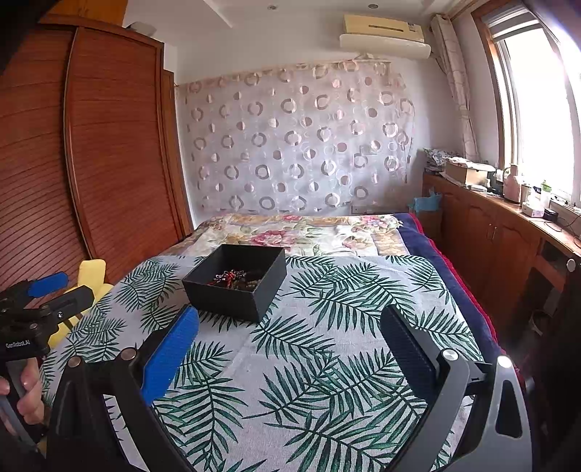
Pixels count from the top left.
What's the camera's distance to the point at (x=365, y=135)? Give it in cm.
roughly 183 cm

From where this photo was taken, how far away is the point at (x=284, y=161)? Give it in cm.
roughly 206 cm

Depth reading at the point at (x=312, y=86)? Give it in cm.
roughly 170 cm

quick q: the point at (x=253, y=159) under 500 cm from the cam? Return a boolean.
true

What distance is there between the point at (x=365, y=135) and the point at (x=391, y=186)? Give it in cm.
roughly 56 cm

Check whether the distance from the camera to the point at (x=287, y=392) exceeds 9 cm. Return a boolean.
true

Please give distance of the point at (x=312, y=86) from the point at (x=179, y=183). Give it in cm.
roughly 168 cm

